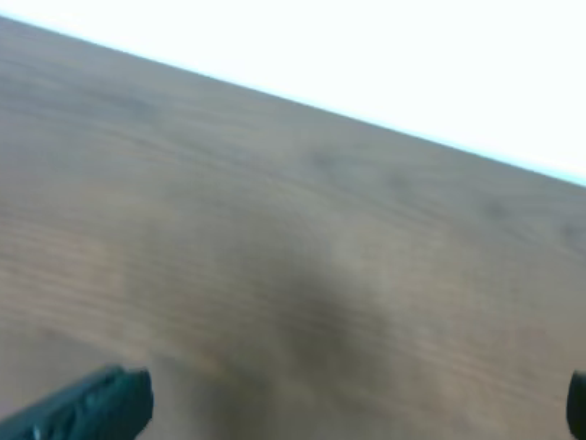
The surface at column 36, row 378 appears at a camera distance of 32.4 cm.
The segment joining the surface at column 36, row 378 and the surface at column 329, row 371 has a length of 19.1 cm.
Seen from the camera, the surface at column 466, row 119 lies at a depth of 53.7 cm.
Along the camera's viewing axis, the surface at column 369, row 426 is 32.6 cm out.
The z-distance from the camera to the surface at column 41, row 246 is 38.7 cm.
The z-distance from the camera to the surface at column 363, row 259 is 42.0 cm.
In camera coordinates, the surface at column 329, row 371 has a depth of 34.9 cm.
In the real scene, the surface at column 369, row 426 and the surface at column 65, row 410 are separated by 28.5 cm, point to point.
